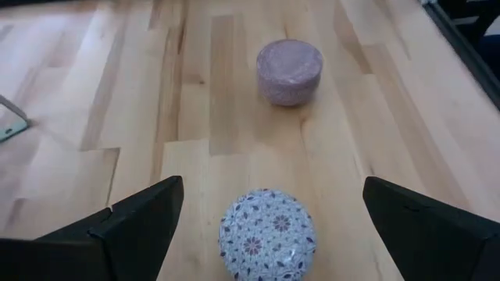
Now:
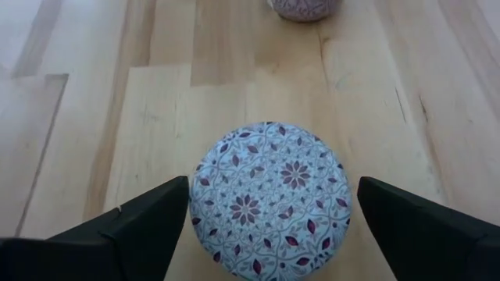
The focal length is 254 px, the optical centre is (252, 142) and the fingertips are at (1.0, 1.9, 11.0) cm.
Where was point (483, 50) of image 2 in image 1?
[411, 125]
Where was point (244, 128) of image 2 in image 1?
[249, 193]
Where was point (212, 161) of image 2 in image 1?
[231, 215]
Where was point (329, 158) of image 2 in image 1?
[302, 212]
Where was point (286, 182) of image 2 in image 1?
[276, 228]
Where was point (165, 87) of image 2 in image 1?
[191, 157]
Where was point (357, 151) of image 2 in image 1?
[326, 202]
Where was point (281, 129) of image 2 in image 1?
[272, 194]
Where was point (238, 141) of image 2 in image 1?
[246, 203]
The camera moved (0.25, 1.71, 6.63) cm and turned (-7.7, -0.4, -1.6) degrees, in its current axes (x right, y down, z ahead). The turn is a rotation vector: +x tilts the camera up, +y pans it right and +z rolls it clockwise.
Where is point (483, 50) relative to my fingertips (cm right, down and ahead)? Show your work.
Match in image 1: (411, 125)
Lens distortion: small
Corrected for the turn = (411, 125) rotated by (7.7, 0.4, 1.6) degrees = (417, 95)
Shift in x = 417 - 483 = -66 px
Pixels from centre = 417 - 252 = 165 px
Depth = (focal length * move right - pixels from centre * move ahead) / shift = (254 * 0.25 - 165 * 6.63) / (-66) = (63.5 - 1093.95) / (-66) = -1030.45 / (-66) = 15.6 cm
Right of the camera ~ 14.4 cm
Down from the camera ~ -5.8 cm
From the fingertips = (right, down, depth) - fingertips = (14.4, -5.8, 15.6) - (1.0, 1.9, 11.0) = (13.4, -7.7, 4.6) cm
Between the fingers? no
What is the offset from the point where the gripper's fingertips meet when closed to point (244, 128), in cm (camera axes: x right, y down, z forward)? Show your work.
Match in image 1: (249, 193)
Lens distortion: small
Corrected for the turn = (249, 193) rotated by (7.7, 0.4, 1.6) degrees = (250, 158)
Shift in y = 158 - 128 = 30 px
Pixels from centre = 158 - 142 = 16 px
Depth = (focal length * move down - pixels from centre * move ahead) / shift = (254 * 1.71 - 16 * 6.63) / 30 = (434.34 - 106.08) / 30 = 328.26 / 30 = 10.9 cm
Right of the camera = (x - centre x) * depth / focal length = (244 - 252) * 10.9 / 254 = -0.3 cm
Down from the camera = (y - centre y) * depth / focal length = (128 - 142) * 10.9 / 254 = -0.6 cm
From the fingertips = (right, down, depth) - fingertips = (-0.3, -0.6, 10.9) - (1.0, 1.9, 11.0) = (-1.3, -2.5, -0.1) cm
Between the fingers? no
